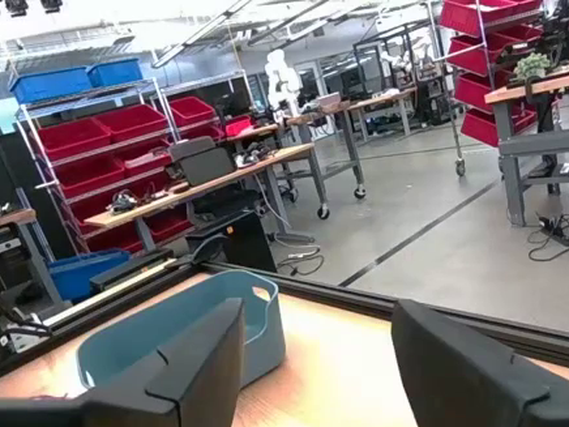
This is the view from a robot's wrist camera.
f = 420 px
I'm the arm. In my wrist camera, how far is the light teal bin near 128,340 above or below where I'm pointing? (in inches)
7.8 inches down

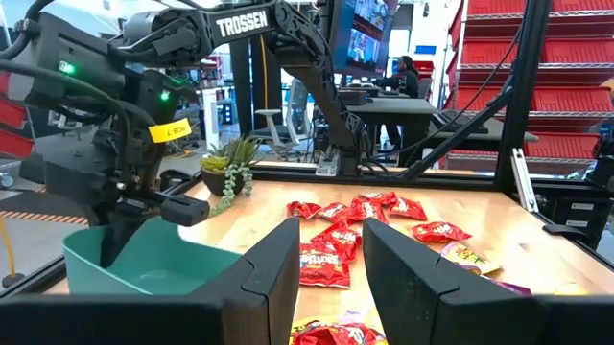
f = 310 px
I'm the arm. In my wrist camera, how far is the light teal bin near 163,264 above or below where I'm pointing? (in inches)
7.3 inches down

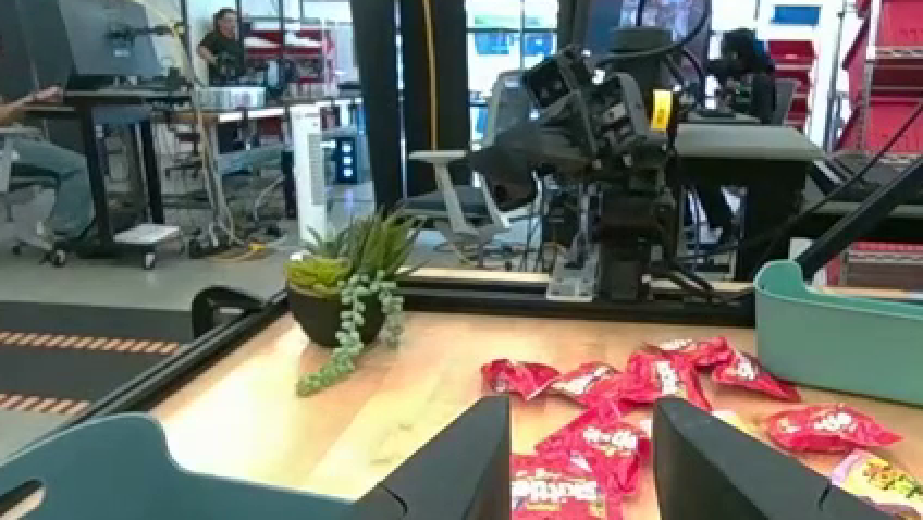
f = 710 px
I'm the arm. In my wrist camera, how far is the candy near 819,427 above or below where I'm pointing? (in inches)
7.9 inches down

